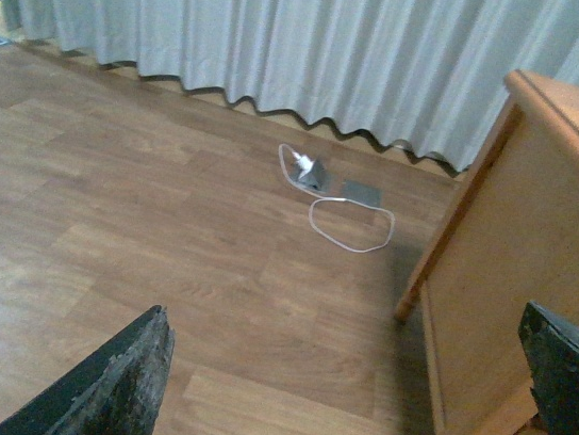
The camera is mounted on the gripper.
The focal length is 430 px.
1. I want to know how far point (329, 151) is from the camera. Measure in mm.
1544 mm.
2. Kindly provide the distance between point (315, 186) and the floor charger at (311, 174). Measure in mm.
38 mm.
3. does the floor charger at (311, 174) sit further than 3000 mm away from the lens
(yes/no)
No.
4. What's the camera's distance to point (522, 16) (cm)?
129.9 cm.
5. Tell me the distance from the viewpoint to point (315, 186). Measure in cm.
130.0 cm.
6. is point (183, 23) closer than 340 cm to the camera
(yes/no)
Yes.
